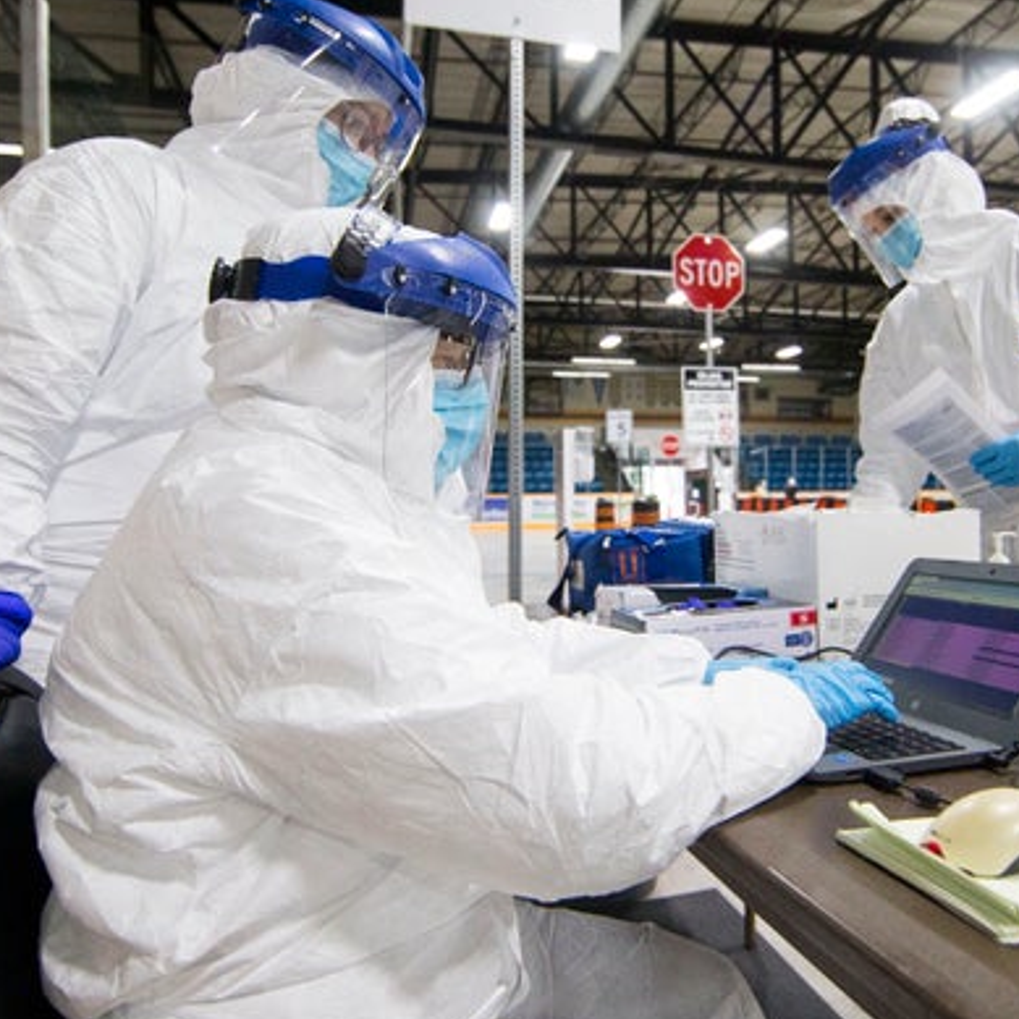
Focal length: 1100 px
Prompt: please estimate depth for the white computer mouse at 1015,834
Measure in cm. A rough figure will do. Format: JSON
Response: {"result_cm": 57}

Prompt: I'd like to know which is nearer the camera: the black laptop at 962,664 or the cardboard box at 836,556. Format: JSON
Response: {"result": "black laptop"}

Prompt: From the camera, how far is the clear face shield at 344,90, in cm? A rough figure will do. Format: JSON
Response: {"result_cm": 128}

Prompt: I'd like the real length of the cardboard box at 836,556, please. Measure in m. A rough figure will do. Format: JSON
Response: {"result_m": 0.29}

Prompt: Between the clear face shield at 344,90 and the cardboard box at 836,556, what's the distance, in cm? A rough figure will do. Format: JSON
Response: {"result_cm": 77}

